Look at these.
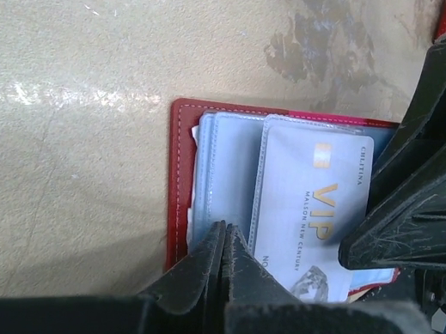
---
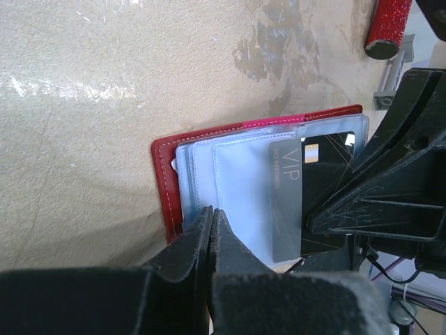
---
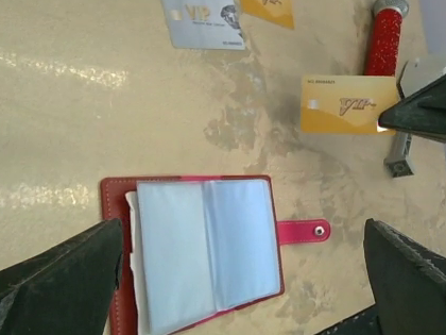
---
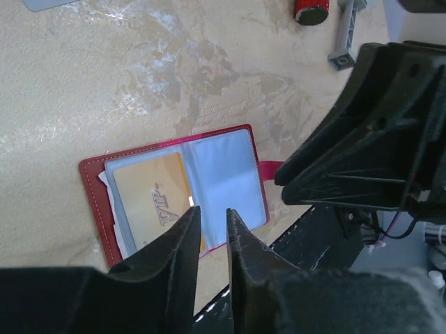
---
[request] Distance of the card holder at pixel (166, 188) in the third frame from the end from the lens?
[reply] 14.1 cm
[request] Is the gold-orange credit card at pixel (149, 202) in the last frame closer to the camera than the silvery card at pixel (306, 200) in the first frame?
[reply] no
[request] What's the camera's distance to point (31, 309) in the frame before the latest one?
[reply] 9.3 cm
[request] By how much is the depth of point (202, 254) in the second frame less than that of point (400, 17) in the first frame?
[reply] 19.7 cm
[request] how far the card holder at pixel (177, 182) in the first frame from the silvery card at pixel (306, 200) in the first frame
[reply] 5.7 cm
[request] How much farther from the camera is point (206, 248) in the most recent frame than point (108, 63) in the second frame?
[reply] 11.8 cm
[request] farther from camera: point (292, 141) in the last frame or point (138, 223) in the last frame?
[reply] point (292, 141) in the last frame
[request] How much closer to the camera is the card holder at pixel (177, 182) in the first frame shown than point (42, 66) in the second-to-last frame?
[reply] 10.4 cm
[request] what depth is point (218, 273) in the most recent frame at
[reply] 25.0 cm
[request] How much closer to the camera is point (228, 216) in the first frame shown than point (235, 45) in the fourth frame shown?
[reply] 12.1 cm
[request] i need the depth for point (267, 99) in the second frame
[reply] 20.2 cm
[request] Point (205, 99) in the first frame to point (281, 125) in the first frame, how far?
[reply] 3.7 cm
